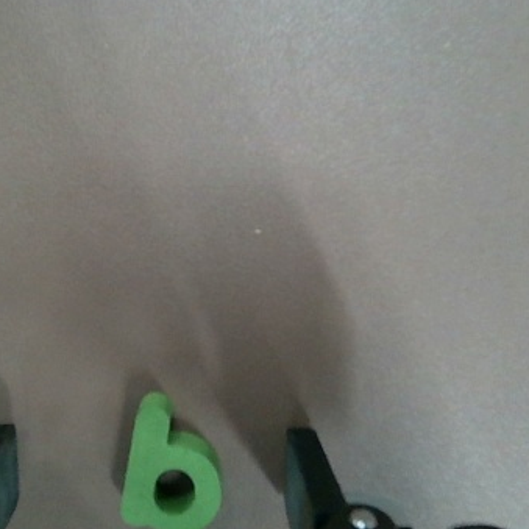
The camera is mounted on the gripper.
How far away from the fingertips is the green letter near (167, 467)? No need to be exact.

2 centimetres

